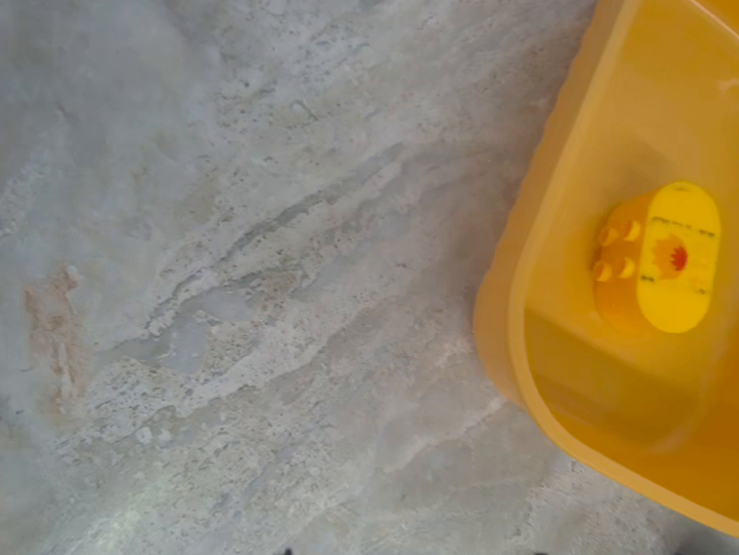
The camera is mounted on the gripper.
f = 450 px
which one is more distant the point at (290, 453) or the point at (721, 217)
Options: the point at (290, 453) | the point at (721, 217)
the point at (721, 217)
What is the depth value of the point at (156, 418)?
Options: 19 centimeters | 63 centimeters | 42 centimeters | 28 centimeters
19 centimeters
distance camera the point at (375, 490)
Options: 13 centimeters | 20 centimeters
20 centimeters
depth of the point at (384, 63)
Options: 11 centimeters | 22 centimeters | 41 centimeters
22 centimeters
